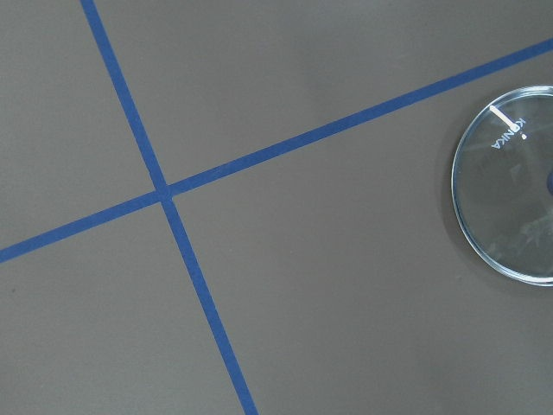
the point at (29, 355) camera depth ... 32.7 cm
the point at (42, 119) camera depth ... 32.8 cm
the point at (297, 293) camera depth ... 34.3 cm
the point at (538, 38) camera depth ... 36.0 cm
